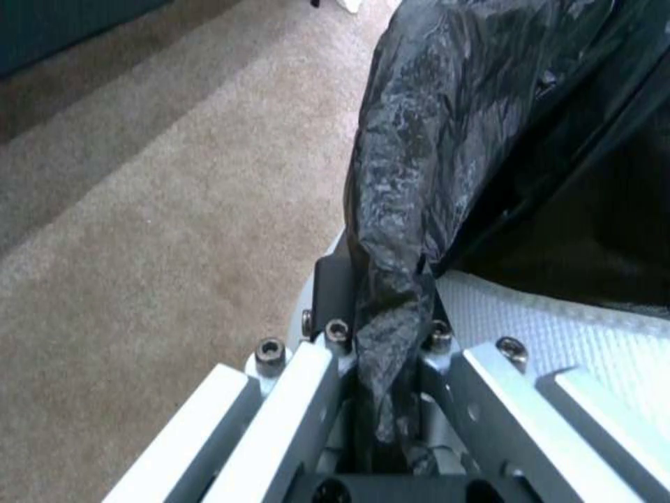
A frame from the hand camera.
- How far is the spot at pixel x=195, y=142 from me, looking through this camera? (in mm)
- 603 mm
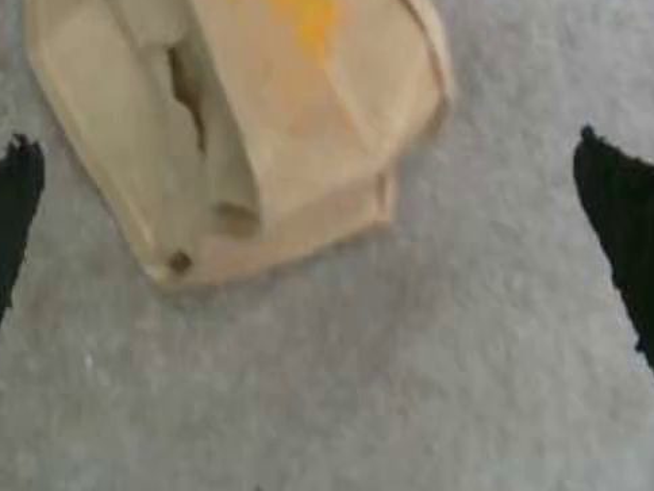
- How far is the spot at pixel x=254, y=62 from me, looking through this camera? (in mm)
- 170 mm
